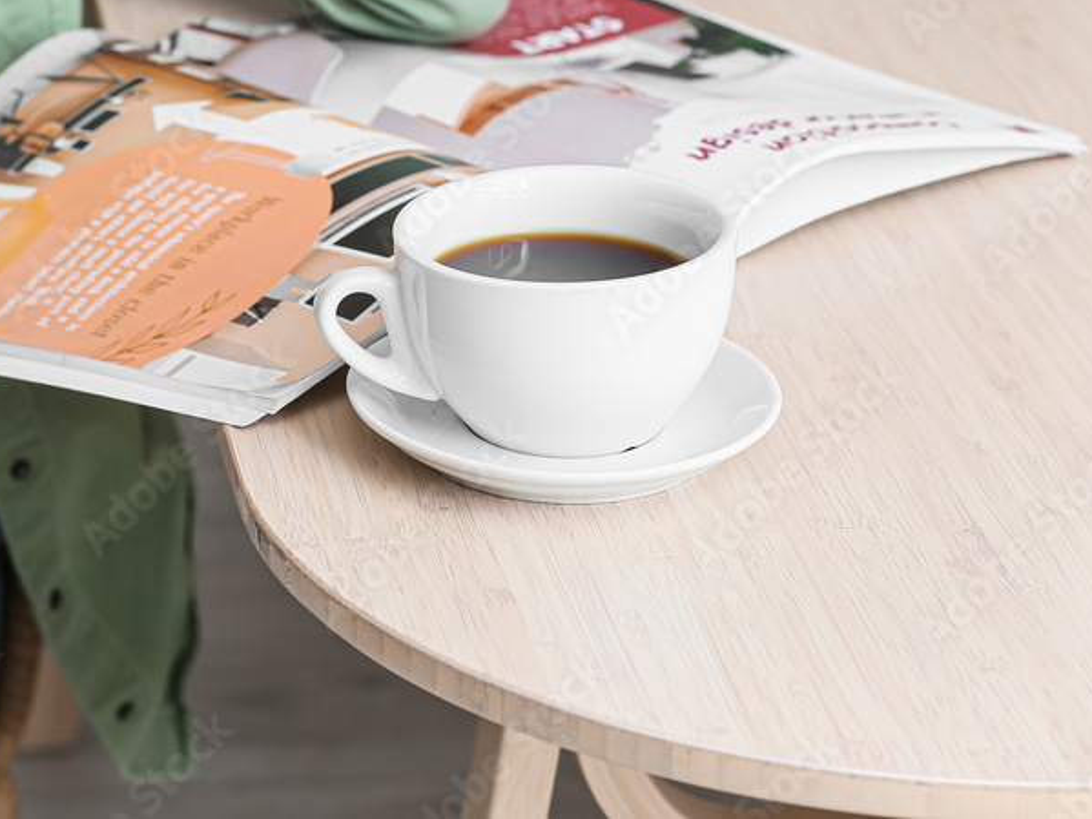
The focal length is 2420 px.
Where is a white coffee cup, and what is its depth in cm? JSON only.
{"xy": [538, 325], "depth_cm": 72.8}
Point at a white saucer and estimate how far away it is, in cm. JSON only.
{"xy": [587, 476], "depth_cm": 73.9}
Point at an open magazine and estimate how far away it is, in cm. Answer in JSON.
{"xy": [319, 176], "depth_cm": 87.1}
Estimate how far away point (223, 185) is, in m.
0.873
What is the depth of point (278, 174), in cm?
87.4
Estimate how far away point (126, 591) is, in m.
1.165
